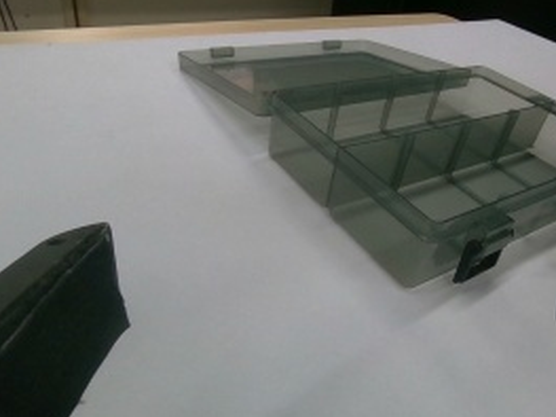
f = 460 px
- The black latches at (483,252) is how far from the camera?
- approximately 0.201 m
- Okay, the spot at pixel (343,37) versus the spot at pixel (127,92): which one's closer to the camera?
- the spot at pixel (127,92)
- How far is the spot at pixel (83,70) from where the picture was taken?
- approximately 0.346 m
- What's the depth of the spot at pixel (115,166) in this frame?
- approximately 0.256 m
